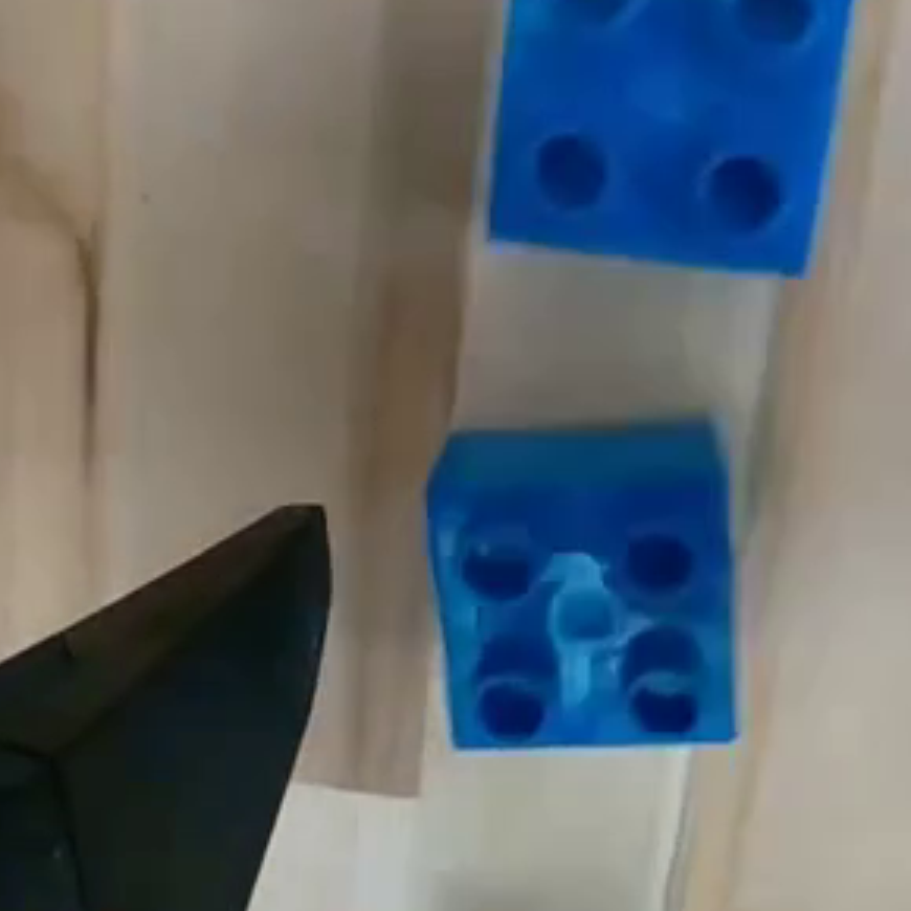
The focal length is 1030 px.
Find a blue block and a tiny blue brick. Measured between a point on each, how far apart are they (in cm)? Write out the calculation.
Blue block: at (676, 10), depth ≈ 9.0 cm
Tiny blue brick: at (579, 513), depth ≈ 10.4 cm
Gap in the image plane ≈ 4.7 cm
Depth gap = 10.4 - 9.0 = 1.4 cm
Total distance = sqrt(gap in the image plane^2 + depth gap^2) = sqrt(4.7^2 + 1.4^2) = 4.9 cm
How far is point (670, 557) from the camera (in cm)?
10.5
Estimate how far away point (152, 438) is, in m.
0.126
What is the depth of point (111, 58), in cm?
11.6
